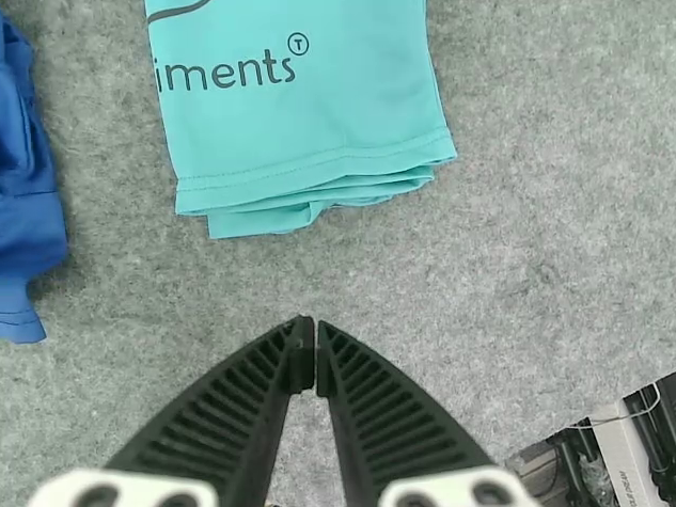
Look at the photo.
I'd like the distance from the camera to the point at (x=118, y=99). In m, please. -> approximately 0.260 m
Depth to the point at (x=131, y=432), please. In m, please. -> approximately 0.275 m
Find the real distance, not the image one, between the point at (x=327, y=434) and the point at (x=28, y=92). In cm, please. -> approximately 24.6 cm
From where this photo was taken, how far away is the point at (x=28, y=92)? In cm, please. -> approximately 24.1 cm
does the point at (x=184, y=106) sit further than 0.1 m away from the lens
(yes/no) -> yes
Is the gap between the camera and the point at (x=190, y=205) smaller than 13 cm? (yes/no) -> no
